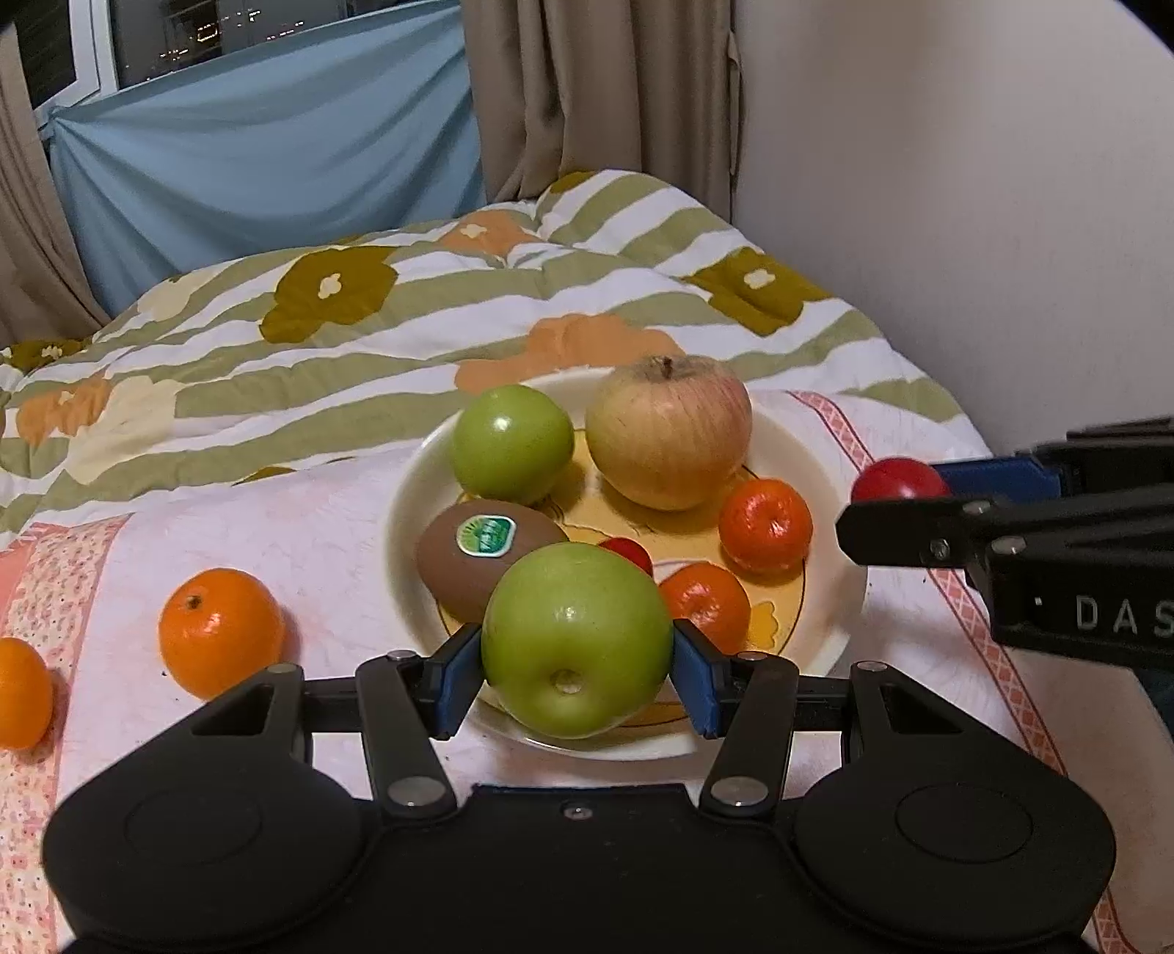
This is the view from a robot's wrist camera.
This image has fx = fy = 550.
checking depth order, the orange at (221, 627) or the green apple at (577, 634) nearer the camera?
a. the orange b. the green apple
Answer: b. the green apple
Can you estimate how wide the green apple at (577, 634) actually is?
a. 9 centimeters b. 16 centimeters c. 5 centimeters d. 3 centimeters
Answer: c. 5 centimeters
